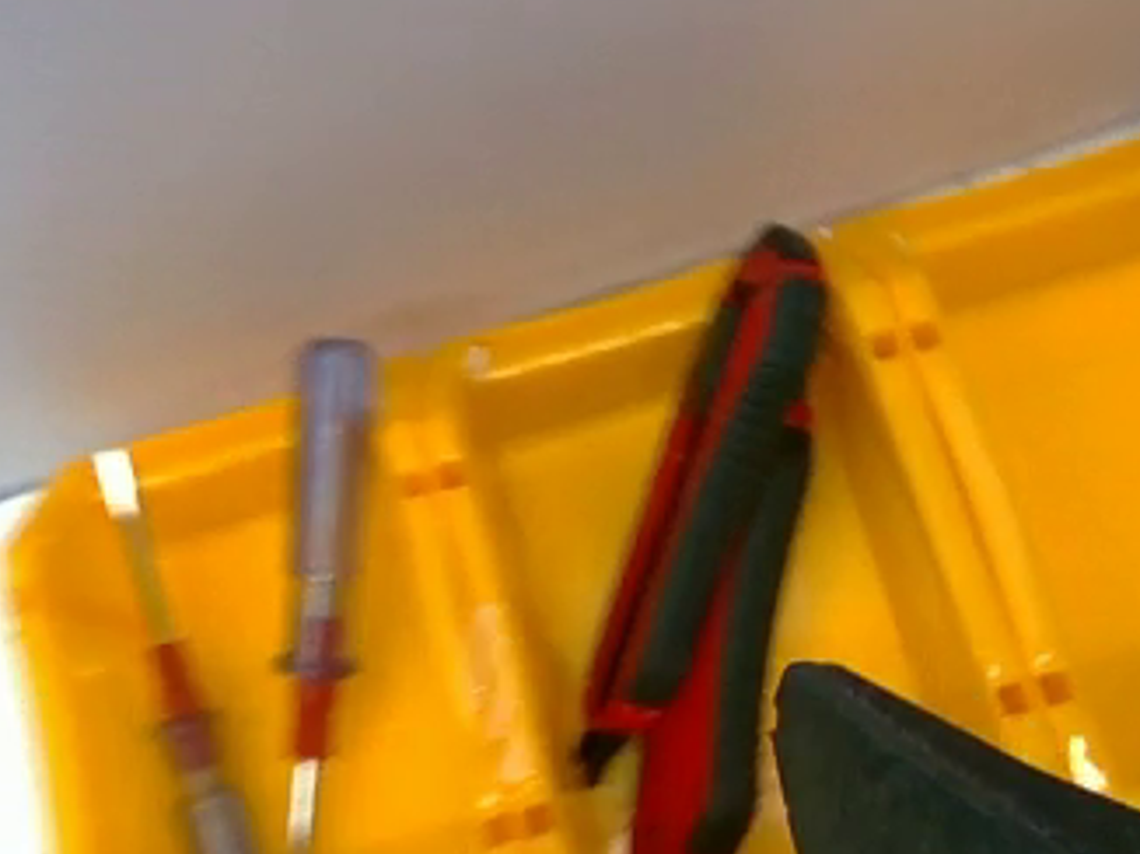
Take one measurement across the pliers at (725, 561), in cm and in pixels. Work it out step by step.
Real size ≈ 4.1 cm
Endpoints: (632, 547), (784, 571)
Apparent size = √((784 - 632)² + (571 - 547)²) = 154 px
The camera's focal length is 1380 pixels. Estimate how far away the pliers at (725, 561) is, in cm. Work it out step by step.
Depth = focal length · real size / apparent size = 1380 · 4.1 / 154 = 36.7 cm
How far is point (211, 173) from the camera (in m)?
0.322
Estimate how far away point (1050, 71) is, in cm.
36.1
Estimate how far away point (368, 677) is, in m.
0.410
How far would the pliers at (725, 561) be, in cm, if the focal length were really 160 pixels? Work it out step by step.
Depth = focal length · real size / apparent size = 160 · 4.1 / 154 = 4.3 cm
